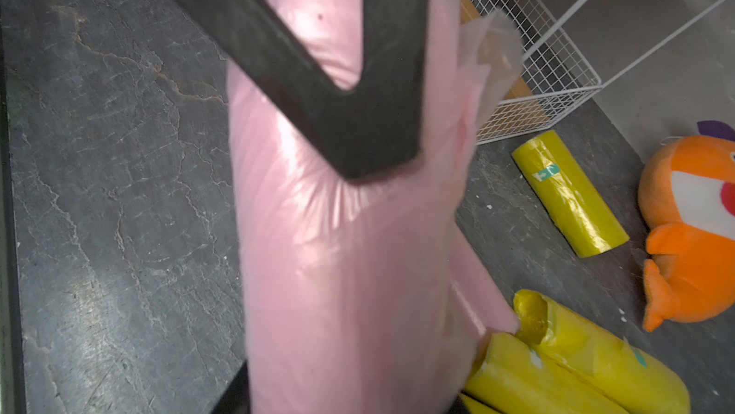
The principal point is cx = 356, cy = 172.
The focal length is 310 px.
Along the camera's axes (x right, y down, z forward), how many centimetres is the yellow roll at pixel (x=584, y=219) from the gripper's fingertips in x, in y, and in z? Make each value positive if it lies on that axis's positive side of the fingertips.
(25.0, -0.5, 22.9)
Determine the 3D coordinates of the orange plush shark in the camera frame, defined as x right, y down, z forward, and express them in centimetres.
(38.1, 2.3, 32.6)
